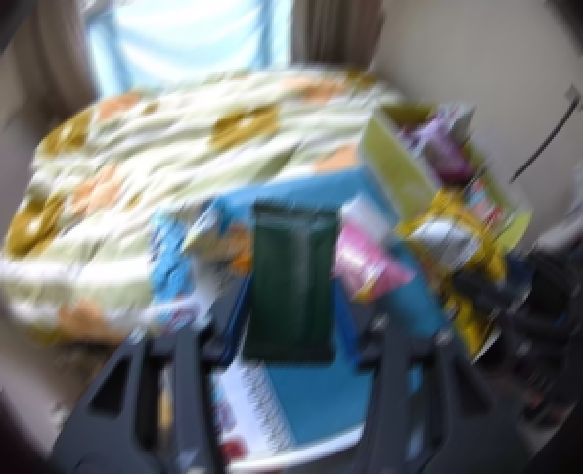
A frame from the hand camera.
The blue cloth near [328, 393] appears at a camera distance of 233 mm.
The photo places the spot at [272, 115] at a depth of 795 mm.
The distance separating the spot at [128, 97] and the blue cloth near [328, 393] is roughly 1403 mm.
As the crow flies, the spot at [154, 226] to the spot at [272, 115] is 642 mm.
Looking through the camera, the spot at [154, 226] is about 340 mm away.
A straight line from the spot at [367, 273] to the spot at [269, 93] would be 891 mm long.
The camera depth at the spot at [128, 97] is 815 mm.
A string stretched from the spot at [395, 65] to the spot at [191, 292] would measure 1490 mm.
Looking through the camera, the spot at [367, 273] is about 253 mm away.
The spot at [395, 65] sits 1003 mm from the camera.
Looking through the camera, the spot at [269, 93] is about 858 mm away.
